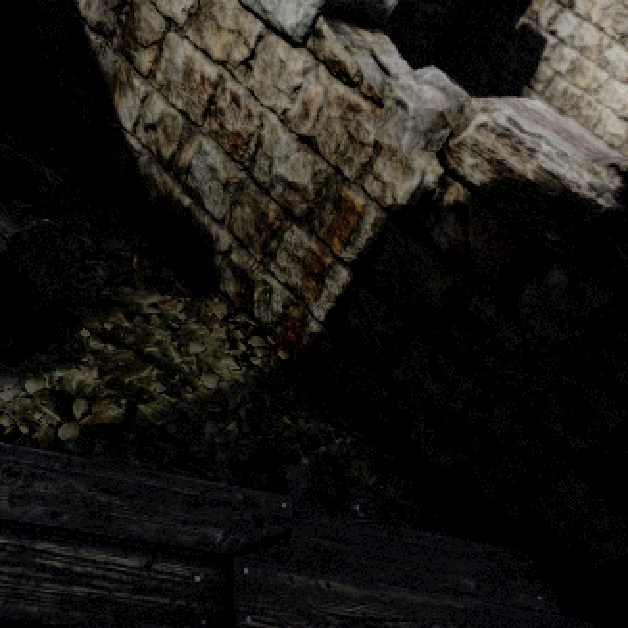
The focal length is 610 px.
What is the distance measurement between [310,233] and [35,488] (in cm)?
231

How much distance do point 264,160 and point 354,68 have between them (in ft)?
3.01

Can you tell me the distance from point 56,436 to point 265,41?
277 centimetres

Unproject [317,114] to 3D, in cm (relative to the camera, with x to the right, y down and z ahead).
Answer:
(2, -128, 392)

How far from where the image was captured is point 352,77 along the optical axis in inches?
147

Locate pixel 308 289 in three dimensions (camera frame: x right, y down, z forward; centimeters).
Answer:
(-4, -18, 434)

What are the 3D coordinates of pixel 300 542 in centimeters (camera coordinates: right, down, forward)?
(-7, 115, 312)

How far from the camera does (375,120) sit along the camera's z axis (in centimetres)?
370

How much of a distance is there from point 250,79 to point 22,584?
326 centimetres

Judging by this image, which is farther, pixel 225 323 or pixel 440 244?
pixel 225 323

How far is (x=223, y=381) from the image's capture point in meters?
4.12

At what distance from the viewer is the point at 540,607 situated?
3.45 m

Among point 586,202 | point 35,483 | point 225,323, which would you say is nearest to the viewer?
point 35,483

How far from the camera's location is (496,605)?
332 cm

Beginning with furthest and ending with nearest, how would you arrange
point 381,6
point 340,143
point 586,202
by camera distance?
1. point 381,6
2. point 340,143
3. point 586,202

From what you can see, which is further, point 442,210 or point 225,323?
point 225,323

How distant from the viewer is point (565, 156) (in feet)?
10.2

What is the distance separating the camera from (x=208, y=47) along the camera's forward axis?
433 centimetres

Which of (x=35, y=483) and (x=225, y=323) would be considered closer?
(x=35, y=483)

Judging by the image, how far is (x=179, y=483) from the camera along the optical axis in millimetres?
3029

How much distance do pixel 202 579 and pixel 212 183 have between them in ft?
9.38

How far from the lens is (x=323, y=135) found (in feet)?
12.9

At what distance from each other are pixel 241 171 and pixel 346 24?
122cm
